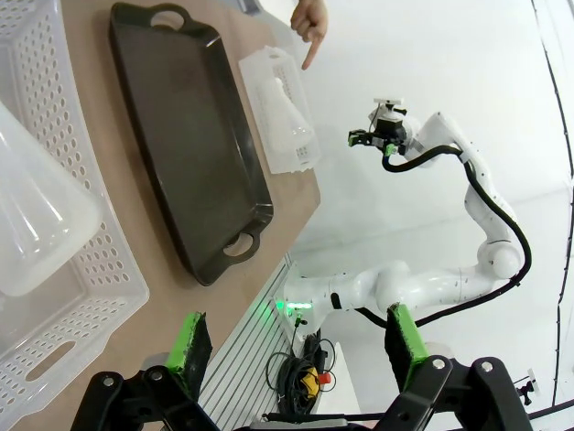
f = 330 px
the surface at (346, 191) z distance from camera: 1760 mm
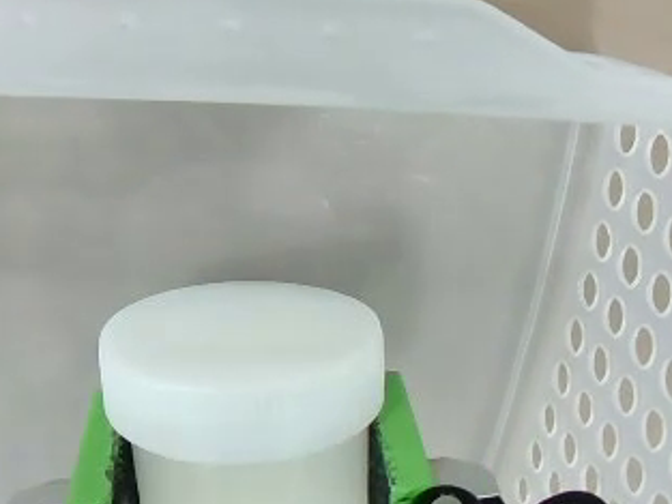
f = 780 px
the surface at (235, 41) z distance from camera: 72 mm
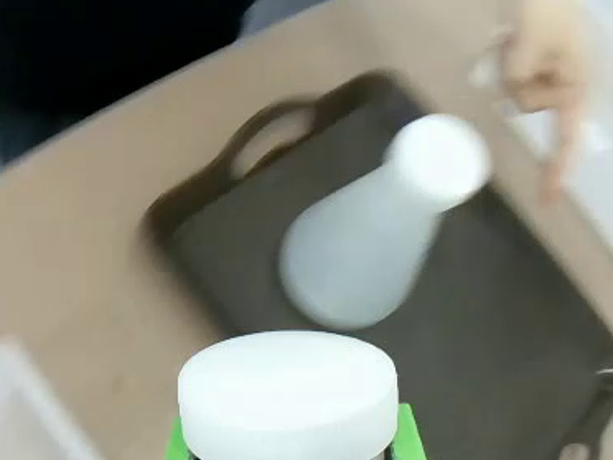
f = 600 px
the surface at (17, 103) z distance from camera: 549 mm
